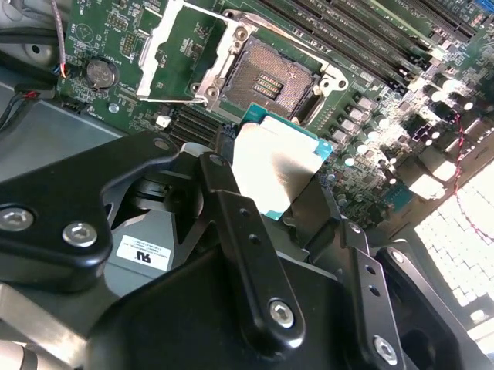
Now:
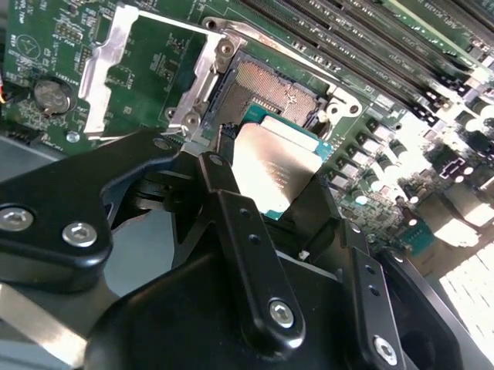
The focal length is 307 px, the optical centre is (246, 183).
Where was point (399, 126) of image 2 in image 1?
[379, 99]
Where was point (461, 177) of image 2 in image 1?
[430, 141]
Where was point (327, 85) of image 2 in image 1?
[320, 64]
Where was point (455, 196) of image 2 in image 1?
[427, 158]
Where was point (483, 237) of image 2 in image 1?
[448, 190]
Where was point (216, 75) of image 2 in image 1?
[233, 55]
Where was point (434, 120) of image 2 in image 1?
[404, 91]
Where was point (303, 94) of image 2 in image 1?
[301, 71]
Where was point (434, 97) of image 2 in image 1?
[405, 73]
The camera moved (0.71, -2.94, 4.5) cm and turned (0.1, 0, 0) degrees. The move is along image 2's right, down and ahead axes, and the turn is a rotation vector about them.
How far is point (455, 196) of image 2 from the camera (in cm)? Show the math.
Match in image 1: (427, 158)
Lens distortion: small
Without the rotation = (427, 158) rotated by (-0.1, 0, 0) degrees = (427, 159)
Shift in y = 159 − 196 = -37 px
Pixels from centre = 159 − 183 = -24 px
Depth = (focal length × move down − pixels from centre × move ahead) / shift = (307 × (-2.94) − (-24) × 4.5) / (-37) = (-902.58 − (-108)) / (-37) = -794.58 / (-37) = 21.5 cm
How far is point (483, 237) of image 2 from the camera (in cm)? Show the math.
Match in image 1: (448, 190)
Lens distortion: small
Without the rotation = (448, 190) rotated by (-0.1, 0, 0) degrees = (448, 191)
Shift in y = 191 − 237 = -46 px
Pixels from centre = 191 − 183 = 8 px
Depth = (focal length × move down − pixels from centre × move ahead) / shift = (307 × (-2.94) − 8 × 4.5) / (-46) = (-902.58 − 36) / (-46) = -938.58 / (-46) = 20.4 cm
